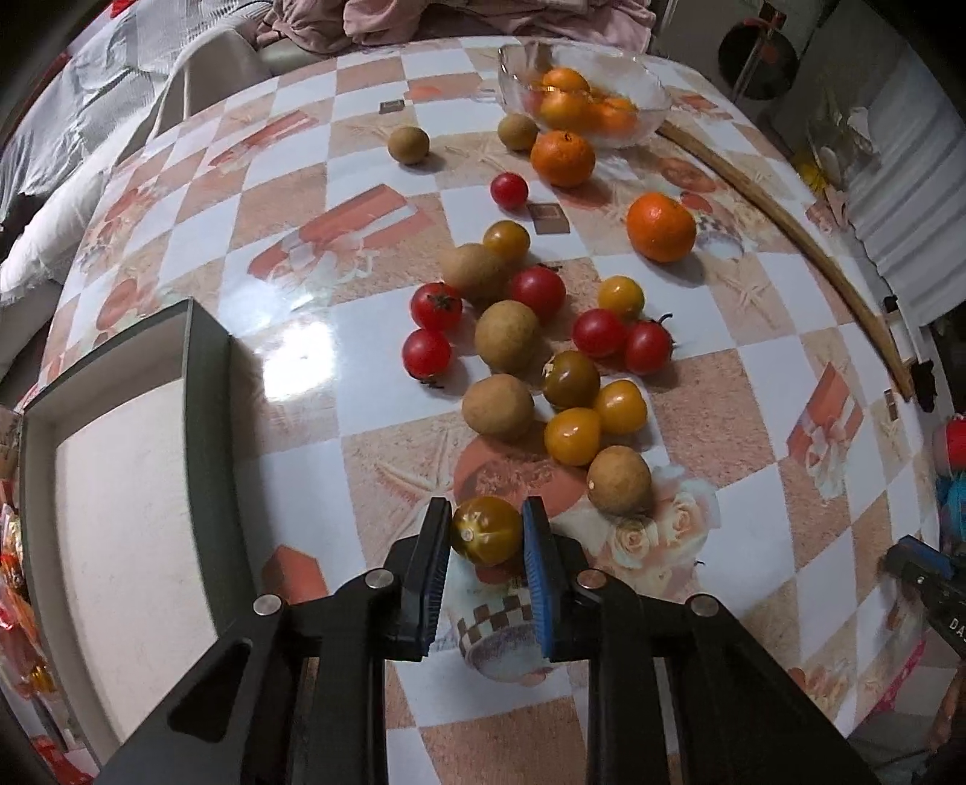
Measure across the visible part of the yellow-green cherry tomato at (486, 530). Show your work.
Actual size ≈ 2.3 cm
Opposite edges: (486, 495), (488, 567)
Size in pixels = √((488 − 486)² + (567 − 495)²) = 72 px
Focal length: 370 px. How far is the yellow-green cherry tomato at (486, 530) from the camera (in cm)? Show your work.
Depth = focal length × actual size ÷ size in pixels = 370 × 2.3 ÷ 72 = 11.8 cm
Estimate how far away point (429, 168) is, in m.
0.186
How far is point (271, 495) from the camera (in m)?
0.133
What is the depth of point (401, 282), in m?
0.162
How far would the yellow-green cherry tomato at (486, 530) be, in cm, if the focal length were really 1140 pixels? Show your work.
Depth = focal length × actual size ÷ size in pixels = 1140 × 2.3 ÷ 72 = 36.4 cm
